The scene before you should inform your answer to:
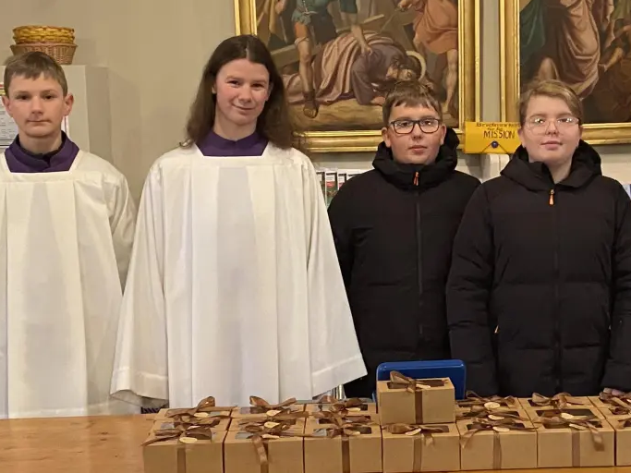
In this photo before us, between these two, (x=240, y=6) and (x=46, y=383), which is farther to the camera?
(x=240, y=6)

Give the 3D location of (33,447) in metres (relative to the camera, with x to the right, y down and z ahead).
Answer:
(-0.68, 0.52, 2.69)

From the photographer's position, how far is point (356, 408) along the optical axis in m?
2.57

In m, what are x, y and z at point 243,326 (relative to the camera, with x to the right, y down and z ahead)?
(-0.22, 0.28, 3.31)

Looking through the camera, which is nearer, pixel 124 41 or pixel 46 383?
pixel 46 383

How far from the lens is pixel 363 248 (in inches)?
135

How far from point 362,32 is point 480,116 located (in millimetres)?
665

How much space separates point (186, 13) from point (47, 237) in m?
1.83

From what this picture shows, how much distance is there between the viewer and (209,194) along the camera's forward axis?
10.7 feet

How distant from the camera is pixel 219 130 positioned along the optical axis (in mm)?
3322

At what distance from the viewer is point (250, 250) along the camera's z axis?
3287 mm

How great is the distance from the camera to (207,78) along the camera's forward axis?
3.27 meters

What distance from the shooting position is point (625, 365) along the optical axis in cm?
300

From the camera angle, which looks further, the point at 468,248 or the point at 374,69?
the point at 374,69

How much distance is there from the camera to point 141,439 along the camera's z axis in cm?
269

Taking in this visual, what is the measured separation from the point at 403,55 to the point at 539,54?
0.63 metres

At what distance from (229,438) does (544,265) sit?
1149 mm

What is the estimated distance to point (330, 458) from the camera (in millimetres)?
2350

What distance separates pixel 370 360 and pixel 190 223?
0.75 meters

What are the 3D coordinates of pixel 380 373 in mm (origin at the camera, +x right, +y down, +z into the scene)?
(165, 347, 2641)

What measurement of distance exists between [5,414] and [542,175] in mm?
1811
